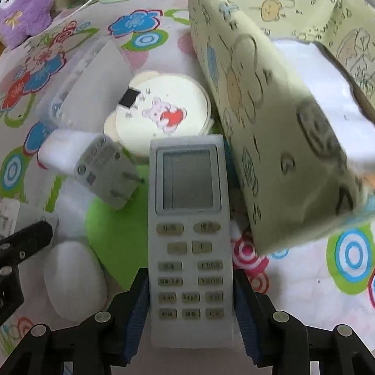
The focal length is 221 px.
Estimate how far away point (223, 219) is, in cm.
11.4
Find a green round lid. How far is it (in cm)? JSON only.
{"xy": [118, 232], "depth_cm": 13.8}
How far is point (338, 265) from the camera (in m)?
0.128
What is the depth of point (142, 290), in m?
0.098
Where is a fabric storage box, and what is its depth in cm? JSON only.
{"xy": [317, 125], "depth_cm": 4.3}
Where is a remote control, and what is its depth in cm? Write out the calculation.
Location: (190, 239)
Endpoints: (148, 243), (231, 240)
Span in the image = sqrt((231 - 148)^2 + (243 - 240)^2) = 83 px
Physical span ≈ 4.3 cm
Depth = focal length * physical span / span in the image = 221 * 4.3 / 83 = 11.4 cm
